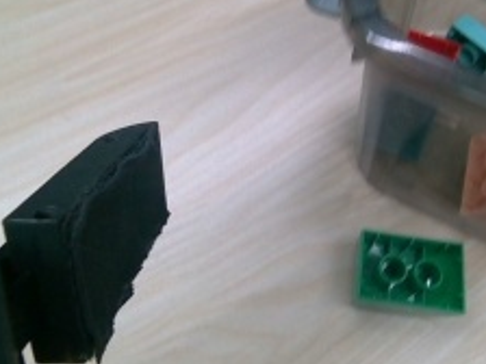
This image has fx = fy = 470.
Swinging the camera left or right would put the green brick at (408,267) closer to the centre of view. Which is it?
right
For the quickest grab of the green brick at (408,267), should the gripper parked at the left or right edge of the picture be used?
right
